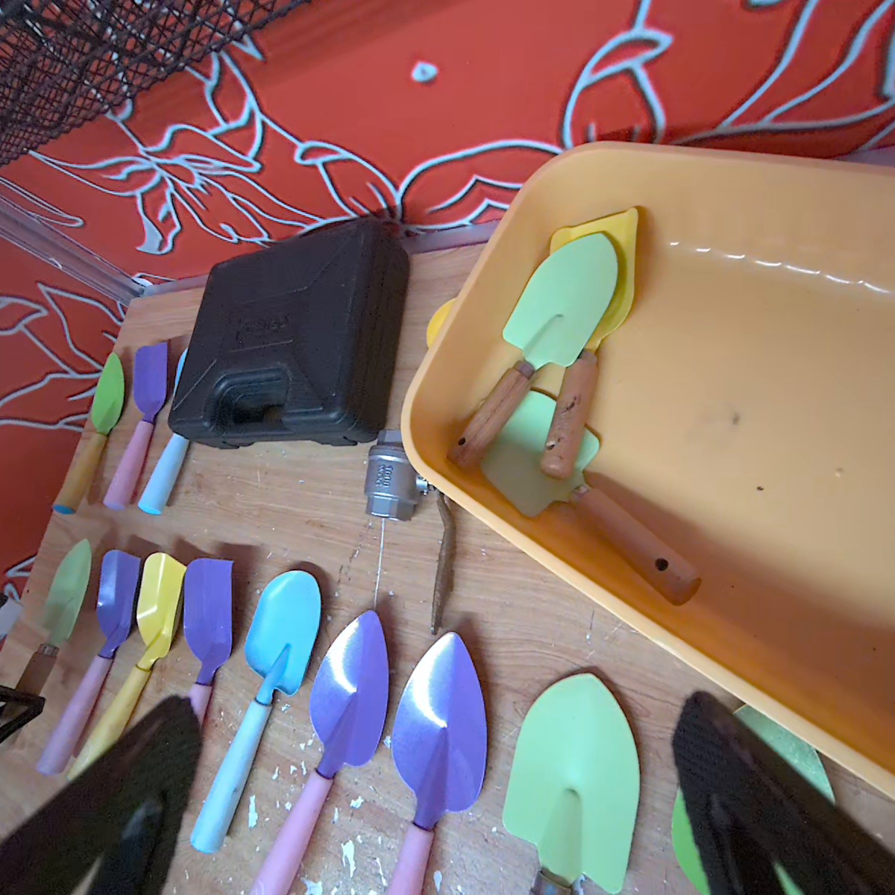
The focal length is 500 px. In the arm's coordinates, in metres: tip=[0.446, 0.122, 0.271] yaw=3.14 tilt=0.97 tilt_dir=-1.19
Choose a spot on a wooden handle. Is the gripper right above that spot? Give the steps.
Wooden handle: at (658, 564)
Where the gripper would land: (643, 690)
Error right in the picture ≈ 0.023 m
Error up in the picture ≈ 0.061 m
Picture right, in the arm's axes = (cos(yaw), sin(yaw)) = (cos(3.14), sin(3.14)) = (-1.000, 0.002)
Picture up, in the arm's axes = (-sin(yaw), cos(yaw)) = (-0.002, -1.000)
Move = error right × picture right + error up × picture up = 0.023 × (-1.000, 0.002) + 0.061 × (-0.002, -1.000) = (-0.023, -0.061) m
Target = tip + move = (0.446, 0.122) + (-0.023, -0.061) = (0.423, 0.061) m
Distance to move = √((-0.023)² + (-0.061)²) = 0.065 m
Lined up (within 0.02 m)? 0.065 ≥ 0.02, so no
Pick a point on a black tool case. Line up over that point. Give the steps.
Black tool case: at (286, 374)
Where the gripper would land: (643, 690)
Error right in the picture ≈ -0.250 m
Error up in the picture ≈ 0.231 m
Picture right, in the arm's axes = (cos(yaw), sin(yaw)) = (cos(3.14), sin(3.14)) = (-1.000, 0.002)
Picture up, in the arm's axes = (-sin(yaw), cos(yaw)) = (-0.002, -1.000)
Move = error right × picture right + error up × picture up = -0.250 × (-1.000, 0.002) + 0.231 × (-0.002, -1.000) = (0.250, -0.232) m
Target = tip + move = (0.446, 0.122) + (0.250, -0.232) = (0.696, -0.110) m
Distance to move = √(0.250² + (-0.232)²) = 0.341 m
Lined up to begin with (within 0.02 m)? 0.341 ≥ 0.02, so no
